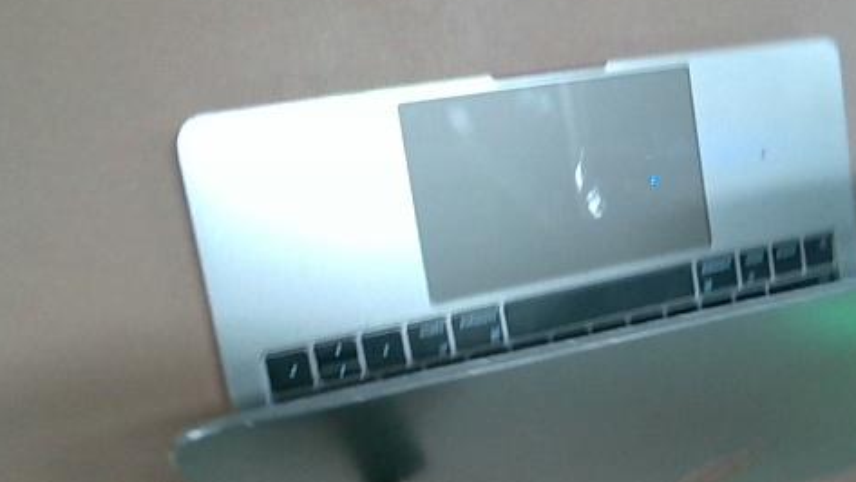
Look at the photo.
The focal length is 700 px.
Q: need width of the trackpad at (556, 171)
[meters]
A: Something like 0.082m.
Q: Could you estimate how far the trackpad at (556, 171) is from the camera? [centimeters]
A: Estimated at 30.2cm.
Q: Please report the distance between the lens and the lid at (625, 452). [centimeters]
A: Close to 21.3cm.
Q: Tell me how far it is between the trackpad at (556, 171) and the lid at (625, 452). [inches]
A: Best guess: 5.2in.
